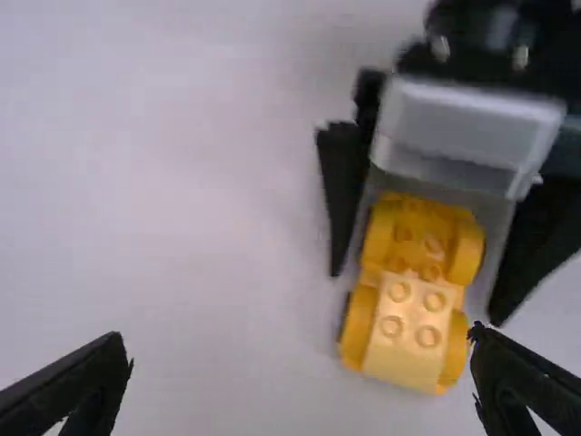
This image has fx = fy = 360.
Estimate how far from the lens the car @ (418, 232) is.
About 7 inches.

Using depth, how far is the pale yellow brick @ (410, 320) from the car @ (418, 232)?
I get 2 inches.

how long is the car @ (418, 232)
It's 4 inches long.

Judging by the image, how wide do you think the car @ (418, 232) is?
Close to 2 inches.

Could you estimate how far the pale yellow brick @ (410, 320) is from the camera?
About 6 inches.

